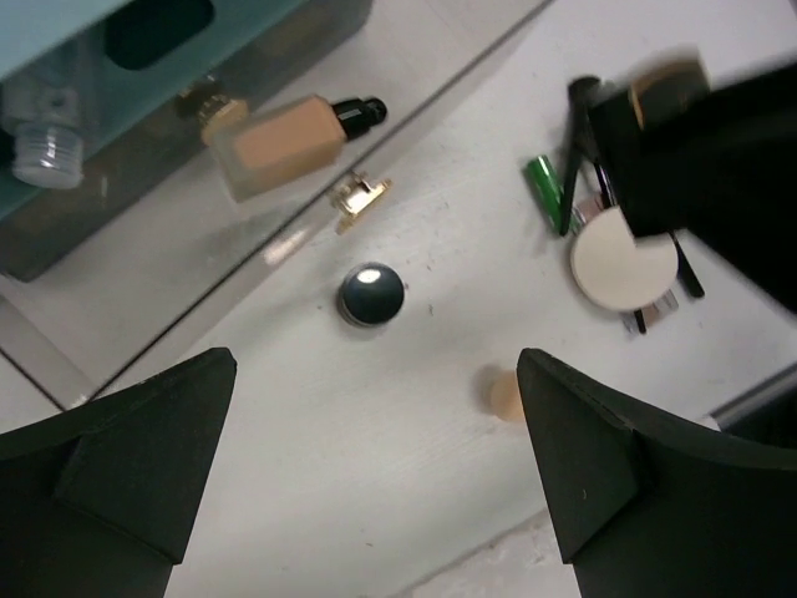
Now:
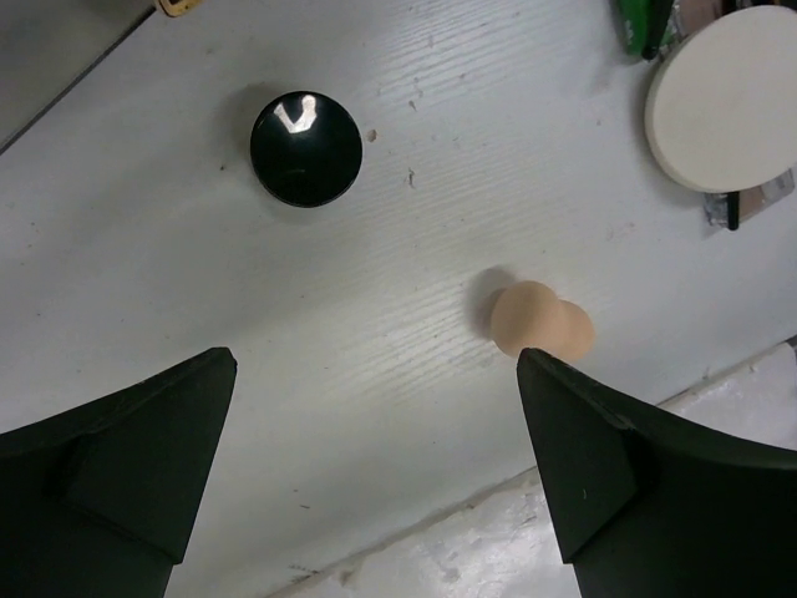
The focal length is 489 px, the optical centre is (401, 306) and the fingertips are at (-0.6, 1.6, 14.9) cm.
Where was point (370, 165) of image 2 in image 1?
[406, 303]
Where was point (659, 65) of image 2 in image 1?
[574, 238]
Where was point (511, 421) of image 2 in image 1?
[516, 477]
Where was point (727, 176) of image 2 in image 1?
[628, 298]
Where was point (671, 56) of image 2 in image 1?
[580, 233]
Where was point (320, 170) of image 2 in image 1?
[381, 303]
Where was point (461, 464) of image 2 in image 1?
[481, 511]
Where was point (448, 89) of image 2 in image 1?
[449, 258]
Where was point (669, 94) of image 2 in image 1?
[582, 253]
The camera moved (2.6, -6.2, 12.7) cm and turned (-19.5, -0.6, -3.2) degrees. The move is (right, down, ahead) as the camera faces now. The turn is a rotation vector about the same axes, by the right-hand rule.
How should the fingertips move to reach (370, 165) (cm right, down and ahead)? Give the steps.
In image 1: (406, 303)
Lens distortion: small
With the camera's turn undone = (406, 303) rotated by (19.5, 0.6, 3.2) degrees = (417, 130)
Disparity in x = 417 − 370 = 47 px
Pixels from centre = 417 − 401 = 16 px
Depth = (focal length × move right − pixels from centre × move ahead) ÷ disparity = (489 × 2.6 − 16 × 12.7) ÷ 47 = (1271.4 − 203.2) ÷ 47 = 1068.2 ÷ 47 = 22.7 cm
Right of the camera = (x − centre x) × depth ÷ focal length = (370 − 401) × 22.7 ÷ 489 = -1.4 cm
Down from the camera = (y − centre y) × depth ÷ focal length = (165 − 306) × 22.7 ÷ 489 = -6.5 cm
From the fingertips = (right, down, depth) − fingertips = (-1.4, -6.5, 22.7) − (-0.6, 1.6, 14.9) = (-0.8, -8.1, 7.8) cm
Is that point where the fingertips would close? no
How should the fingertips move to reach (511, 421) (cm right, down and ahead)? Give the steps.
In image 1: (516, 477)
Lens distortion: small
With the camera's turn undone = (516, 477) rotated by (19.5, 0.6, 3.2) degrees = (510, 310)
Disparity in y = 310 − 421 = -111 px
Pixels from centre = 310 − 306 = 4 px
Depth = (focal length × move down − pixels from centre × move ahead) ÷ disparity = (489 × (-6.2) − 4 × 12.7) ÷ (-111) = (-3031.8 − 50.8) ÷ (-111) = -3082.6 ÷ (-111) = 27.8 cm
Right of the camera = (x − centre x) × depth ÷ focal length = (511 − 401) × 27.8 ÷ 489 = 6.3 cm
Down from the camera = (y − centre y) × depth ÷ focal length = (421 − 306) × 27.8 ÷ 489 = 6.5 cm
From the fingertips = (right, down, depth) − fingertips = (6.3, 6.5, 27.8) − (-0.6, 1.6, 14.9) = (6.9, 4.9, 12.9) cm
Is that point where the fingertips would close? no
